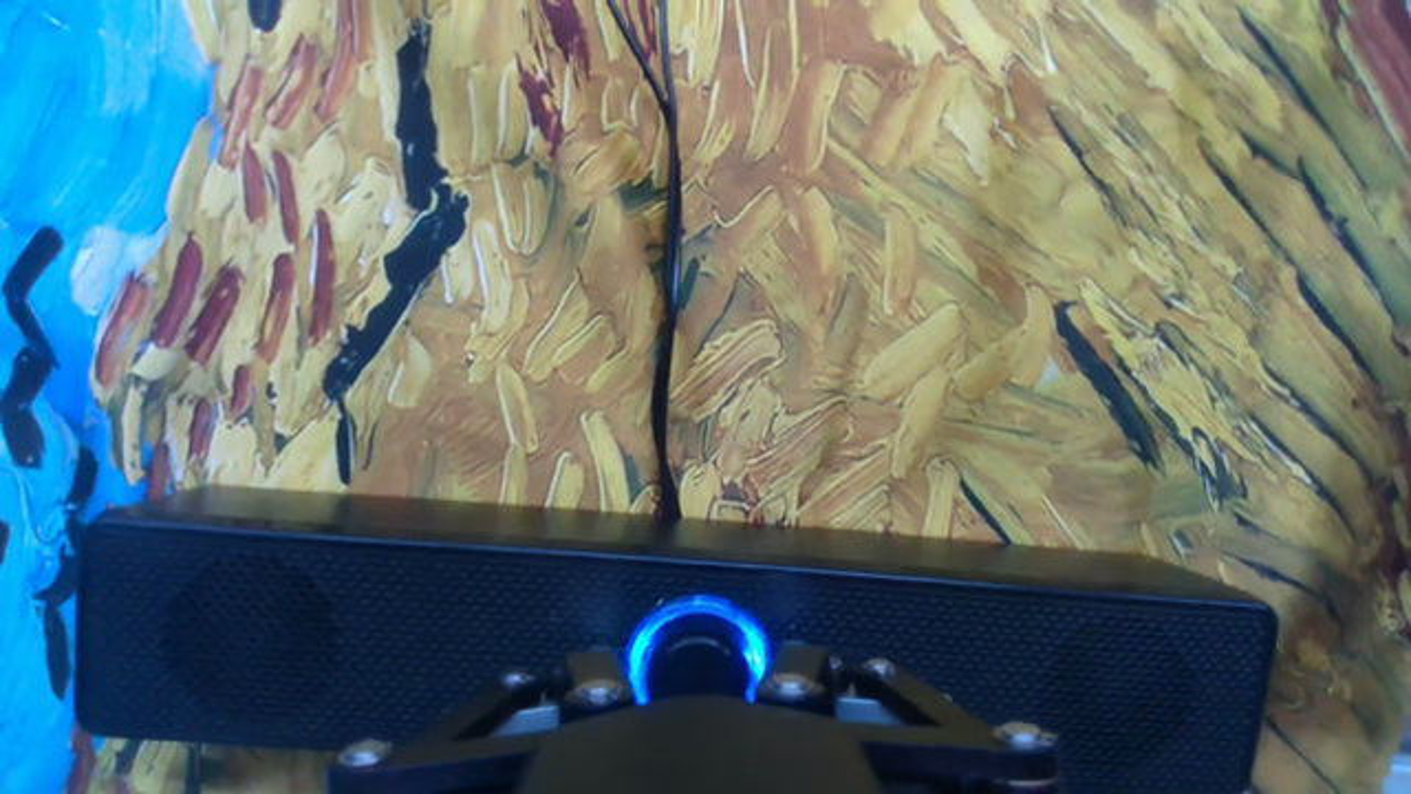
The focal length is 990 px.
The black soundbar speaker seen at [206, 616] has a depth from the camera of 25.0 centimetres.
